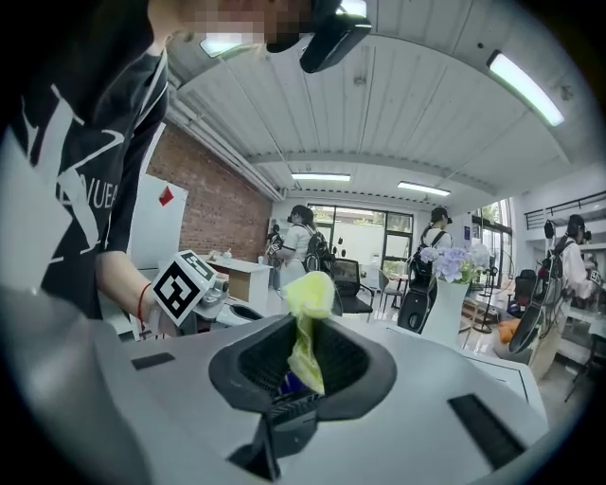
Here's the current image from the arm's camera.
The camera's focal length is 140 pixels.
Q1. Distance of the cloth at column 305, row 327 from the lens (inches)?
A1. 3.8 inches.

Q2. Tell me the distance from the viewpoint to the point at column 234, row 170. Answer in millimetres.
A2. 2667 millimetres.

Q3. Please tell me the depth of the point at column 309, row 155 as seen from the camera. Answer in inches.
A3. 97.3 inches.

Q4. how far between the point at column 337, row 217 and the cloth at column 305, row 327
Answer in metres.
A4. 4.415 metres.

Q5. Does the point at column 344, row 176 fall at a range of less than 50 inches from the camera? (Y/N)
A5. N.

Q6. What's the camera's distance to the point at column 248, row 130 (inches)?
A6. 76.3 inches.

